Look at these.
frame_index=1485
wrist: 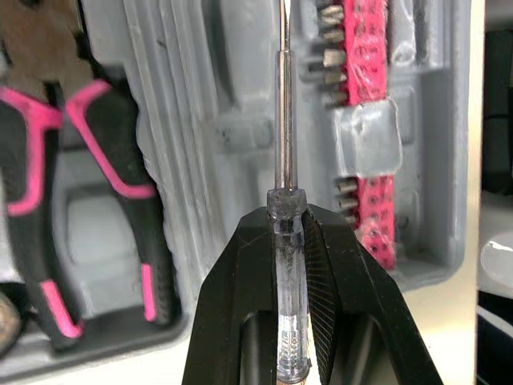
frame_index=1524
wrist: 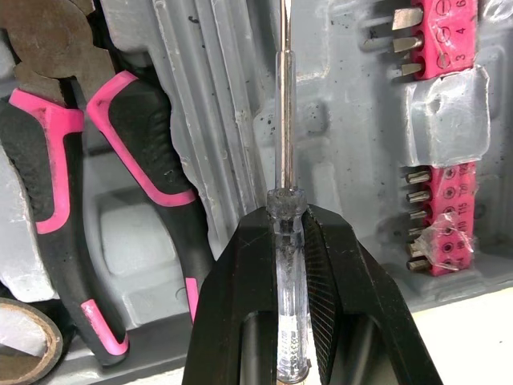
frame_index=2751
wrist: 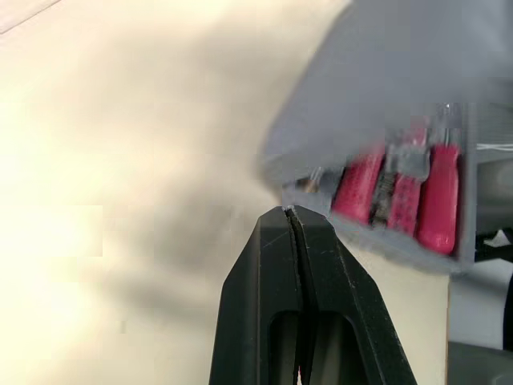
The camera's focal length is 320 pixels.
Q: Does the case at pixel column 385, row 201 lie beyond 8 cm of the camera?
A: Yes
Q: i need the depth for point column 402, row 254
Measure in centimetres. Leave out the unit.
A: 18.2
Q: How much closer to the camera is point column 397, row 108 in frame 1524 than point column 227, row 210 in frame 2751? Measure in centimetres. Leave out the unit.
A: 7.7
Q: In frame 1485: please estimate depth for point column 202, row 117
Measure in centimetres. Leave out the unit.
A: 12.1
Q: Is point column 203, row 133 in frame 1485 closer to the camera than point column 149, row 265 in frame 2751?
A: Yes
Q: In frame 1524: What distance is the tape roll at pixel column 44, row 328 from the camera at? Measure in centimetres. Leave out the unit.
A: 11.8
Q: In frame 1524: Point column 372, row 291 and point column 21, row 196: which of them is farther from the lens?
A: point column 21, row 196
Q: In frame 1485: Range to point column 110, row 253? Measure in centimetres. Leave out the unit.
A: 13.0
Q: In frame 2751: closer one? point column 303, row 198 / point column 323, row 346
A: point column 323, row 346
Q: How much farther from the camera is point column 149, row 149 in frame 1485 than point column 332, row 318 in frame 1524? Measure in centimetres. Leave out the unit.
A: 5.7
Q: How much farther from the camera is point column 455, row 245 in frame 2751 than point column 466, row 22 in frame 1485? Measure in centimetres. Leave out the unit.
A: 5.4
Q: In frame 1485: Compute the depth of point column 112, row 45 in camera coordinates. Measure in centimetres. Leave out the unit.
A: 11.0
